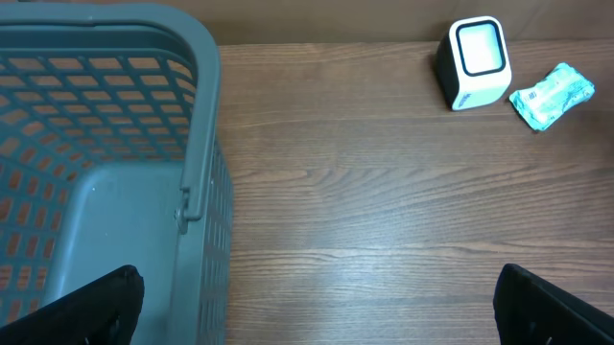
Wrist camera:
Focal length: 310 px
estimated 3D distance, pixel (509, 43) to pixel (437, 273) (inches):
18
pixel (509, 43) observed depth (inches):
23
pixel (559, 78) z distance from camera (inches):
21
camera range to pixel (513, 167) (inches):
20
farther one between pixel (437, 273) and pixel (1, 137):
pixel (437, 273)
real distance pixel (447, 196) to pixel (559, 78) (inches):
12
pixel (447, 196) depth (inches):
19
